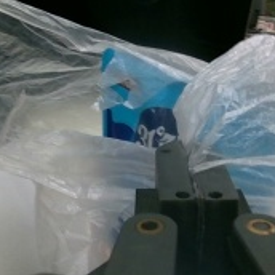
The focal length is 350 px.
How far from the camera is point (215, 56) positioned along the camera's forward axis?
167.7cm

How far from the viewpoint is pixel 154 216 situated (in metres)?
0.074

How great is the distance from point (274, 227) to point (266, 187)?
0.057 metres

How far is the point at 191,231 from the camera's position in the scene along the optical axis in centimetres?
8.1

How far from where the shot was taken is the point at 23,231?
46.2 centimetres

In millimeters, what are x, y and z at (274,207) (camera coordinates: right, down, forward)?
(49, 25, 122)

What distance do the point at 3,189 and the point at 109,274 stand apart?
21.19 inches

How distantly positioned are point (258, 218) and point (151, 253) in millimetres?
26

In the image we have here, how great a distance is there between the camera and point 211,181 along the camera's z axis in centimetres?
9.0

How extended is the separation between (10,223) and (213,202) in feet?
1.485

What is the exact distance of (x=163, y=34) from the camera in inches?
71.19

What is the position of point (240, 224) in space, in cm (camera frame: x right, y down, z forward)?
(2.1, 1.8, 7.1)

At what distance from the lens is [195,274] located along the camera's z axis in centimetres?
8.2

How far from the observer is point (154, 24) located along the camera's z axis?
1845mm

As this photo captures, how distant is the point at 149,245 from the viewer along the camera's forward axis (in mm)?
64

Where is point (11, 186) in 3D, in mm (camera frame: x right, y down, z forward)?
(-200, 78, 561)
